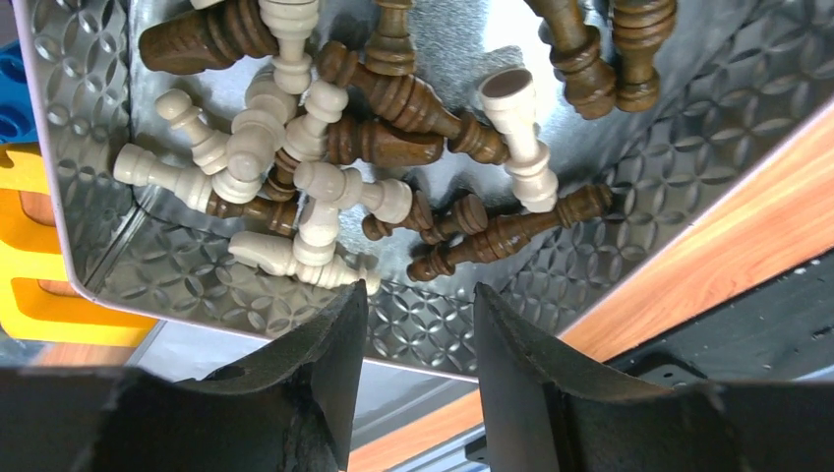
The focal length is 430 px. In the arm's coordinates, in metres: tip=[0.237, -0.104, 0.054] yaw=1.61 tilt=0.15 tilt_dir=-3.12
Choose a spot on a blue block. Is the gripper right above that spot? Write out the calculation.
Blue block: pixel (19, 132)
Spot straight below the gripper: (421, 234)
Error right in the image ≈ -0.123 m
Error up in the image ≈ 0.048 m
Image right, in the arm's axes = (cos(yaw), sin(yaw)) = (cos(1.61), sin(1.61)) = (-0.039, 0.999)
Image up, in the arm's axes = (-sin(yaw), cos(yaw)) = (-0.999, -0.039)
Move = error right * image right + error up * image up = -0.123 * (-0.039, 0.999) + 0.048 * (-0.999, -0.039) = (-0.043, -0.125) m
New position = tip + move = (0.237, -0.104) + (-0.043, -0.125) = (0.194, -0.229) m
Distance to move = sqrt((-0.043)^2 + (-0.125)^2) = 0.132 m
Lined up (within 0.02 m)? 0.132 >= 0.02, so no
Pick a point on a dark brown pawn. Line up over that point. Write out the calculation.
Dark brown pawn: pixel (201, 41)
Spot straight below the gripper: (421, 234)
Error right in the image ≈ -0.060 m
Error up in the image ≈ 0.074 m
Image right, in the arm's axes = (cos(yaw), sin(yaw)) = (cos(1.61), sin(1.61)) = (-0.039, 0.999)
Image up, in the arm's axes = (-sin(yaw), cos(yaw)) = (-0.999, -0.039)
Move = error right * image right + error up * image up = -0.060 * (-0.039, 0.999) + 0.074 * (-0.999, -0.039) = (-0.072, -0.063) m
New position = tip + move = (0.237, -0.104) + (-0.072, -0.063) = (0.165, -0.167) m
Distance to move = sqrt((-0.072)^2 + (-0.063)^2) = 0.096 m
Lined up already (within 0.02 m)? 0.096 >= 0.02, so no
